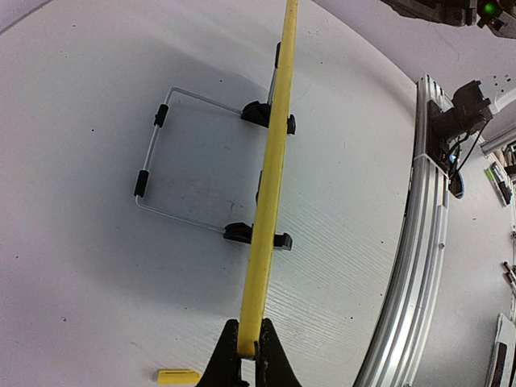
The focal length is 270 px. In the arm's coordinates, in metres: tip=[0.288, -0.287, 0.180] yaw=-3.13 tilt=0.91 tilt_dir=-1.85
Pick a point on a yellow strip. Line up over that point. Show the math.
Yellow strip: at (264, 229)
Where the gripper would land: (189, 310)
Offset right in the image ≈ -0.008 m, ignoring height (the point only appears right of the landing spot because of the viewpoint)
Offset up in the image ≈ 0.030 m
Image right, in the arm's axes = (cos(yaw), sin(yaw)) = (cos(-3.13), sin(-3.13)) = (-1.000, -0.012)
Image up, in the arm's axes = (-sin(yaw), cos(yaw)) = (0.012, -1.000)
Move = offset right × image right + offset up × image up = -0.008 × (-1.000, -0.012) + 0.030 × (0.012, -1.000) = (0.008, -0.030) m
New position = tip + move = (0.288, -0.287) + (0.008, -0.030) = (0.296, -0.317) m
Distance to move = √(0.008² + (-0.030)²) = 0.031 m
Already lined up (within 0.02 m)? 0.031 ≥ 0.02, so no
